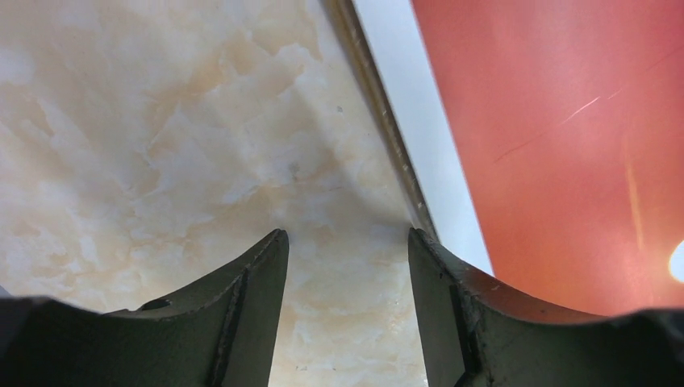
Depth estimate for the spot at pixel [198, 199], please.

around 14.7 centimetres

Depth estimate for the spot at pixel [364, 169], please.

around 14.0 centimetres

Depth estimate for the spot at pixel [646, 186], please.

around 13.6 centimetres

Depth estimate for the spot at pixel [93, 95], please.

around 13.1 centimetres

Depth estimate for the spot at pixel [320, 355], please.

around 18.0 centimetres

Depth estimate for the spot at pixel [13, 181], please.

around 14.7 centimetres

